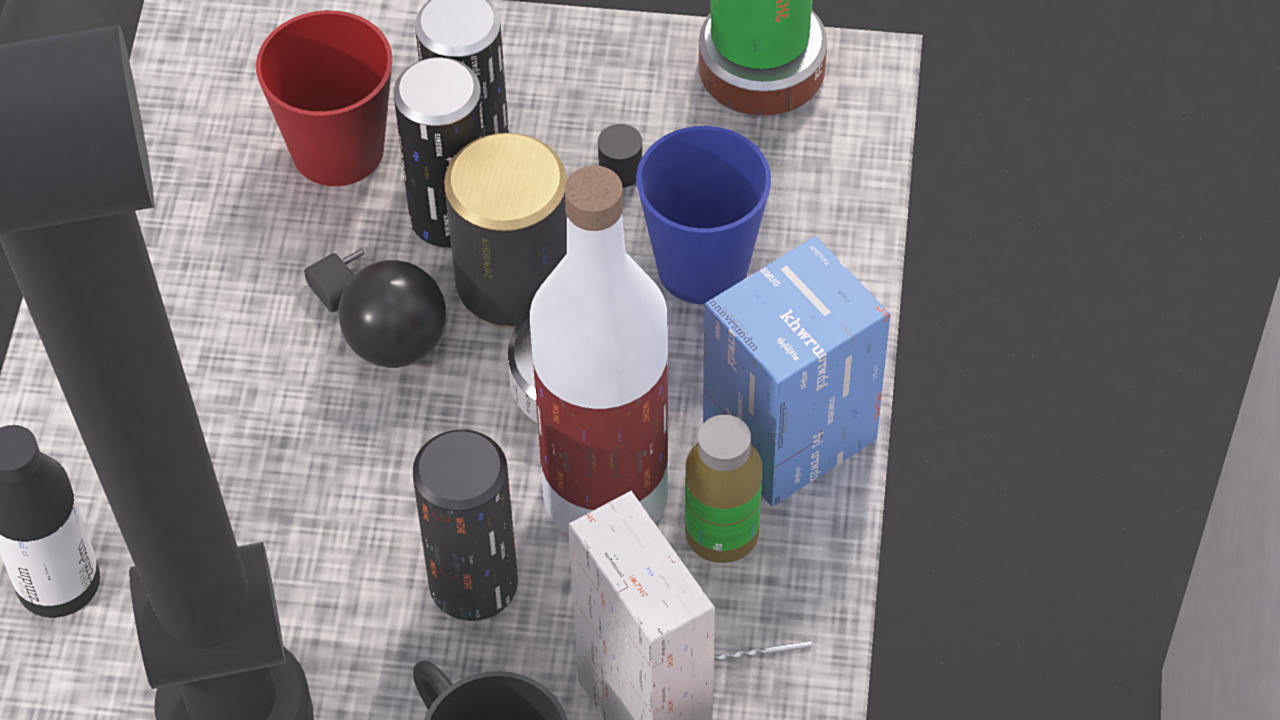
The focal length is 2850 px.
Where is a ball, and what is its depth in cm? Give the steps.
Position in the image: (392, 313)
Edges: (347, 284), (436, 343)
Apparent size = sqrt((436 - 347)^2 + (343 - 284)^2) = 107 px
Real size: about 6.5 cm
Depth = focal length * real size / apparent size = 2850 * 6.5 / 107 = 173.1 cm
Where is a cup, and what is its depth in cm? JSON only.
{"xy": [328, 79], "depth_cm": 186.9}
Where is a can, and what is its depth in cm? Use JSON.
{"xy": [434, 136], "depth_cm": 173.4}
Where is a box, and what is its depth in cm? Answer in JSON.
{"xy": [797, 365], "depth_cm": 161.7}
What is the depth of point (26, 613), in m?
1.687
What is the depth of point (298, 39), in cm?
183.7
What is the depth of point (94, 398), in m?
1.178
